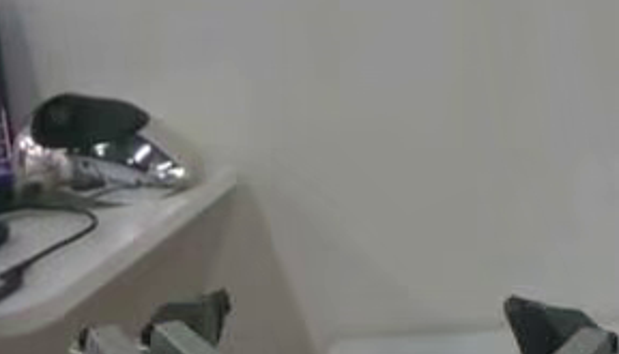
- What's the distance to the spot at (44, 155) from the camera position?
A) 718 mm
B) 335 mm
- A) 718 mm
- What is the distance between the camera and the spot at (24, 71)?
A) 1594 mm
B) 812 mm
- B) 812 mm
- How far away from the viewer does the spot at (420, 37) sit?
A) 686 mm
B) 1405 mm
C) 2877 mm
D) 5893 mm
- A) 686 mm
